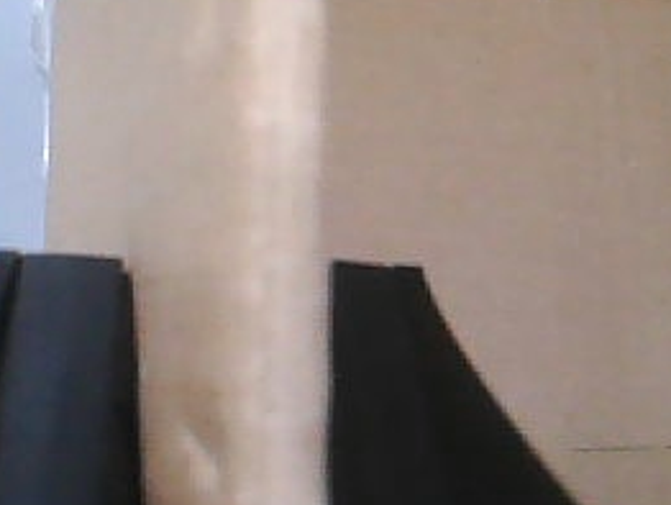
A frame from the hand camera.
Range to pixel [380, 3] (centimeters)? Its depth is about 36.0 cm.
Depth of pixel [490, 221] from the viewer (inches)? The depth is 13.5 in.
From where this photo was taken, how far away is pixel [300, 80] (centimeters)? The depth is 8.5 cm.
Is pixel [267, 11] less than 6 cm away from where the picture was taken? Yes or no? no
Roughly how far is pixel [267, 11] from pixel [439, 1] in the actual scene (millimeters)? That's roughly 290 mm.
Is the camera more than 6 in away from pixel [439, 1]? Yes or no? yes
